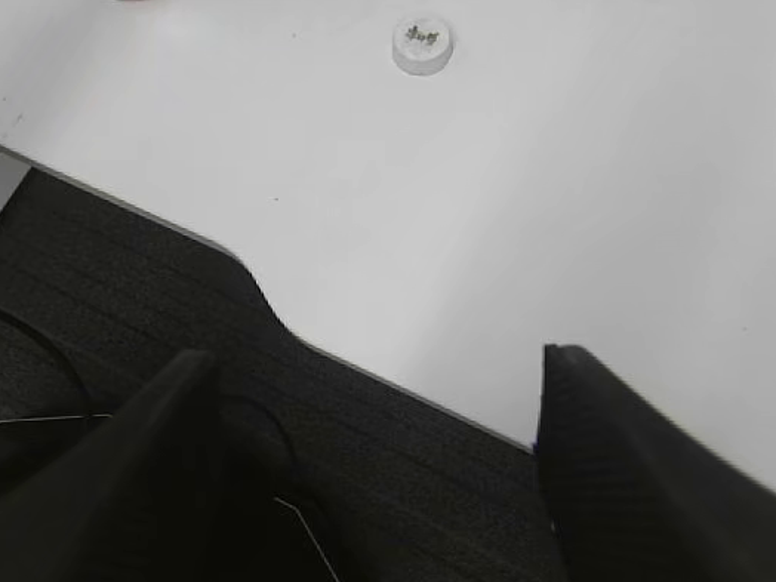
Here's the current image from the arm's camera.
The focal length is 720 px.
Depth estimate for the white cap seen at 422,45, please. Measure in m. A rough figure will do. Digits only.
0.36
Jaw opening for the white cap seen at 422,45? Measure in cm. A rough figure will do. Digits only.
3
